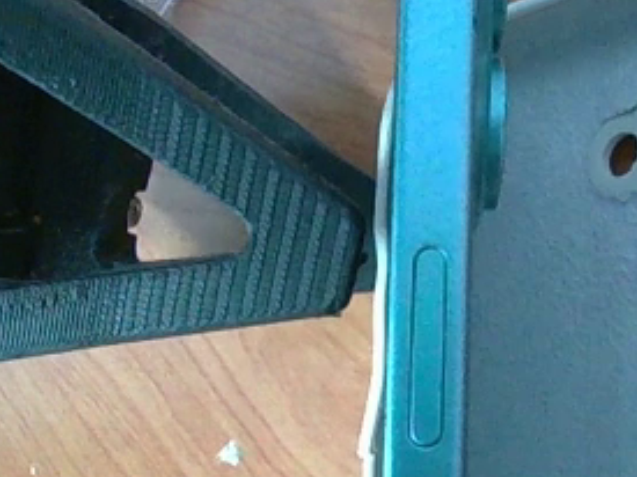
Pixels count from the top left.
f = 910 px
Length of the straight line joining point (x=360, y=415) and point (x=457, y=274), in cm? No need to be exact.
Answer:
Just about 9 cm.
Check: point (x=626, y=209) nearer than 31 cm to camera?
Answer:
yes
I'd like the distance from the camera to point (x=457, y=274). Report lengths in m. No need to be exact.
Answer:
About 0.08 m from the camera.
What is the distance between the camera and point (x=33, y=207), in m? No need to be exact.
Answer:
Roughly 0.17 m.
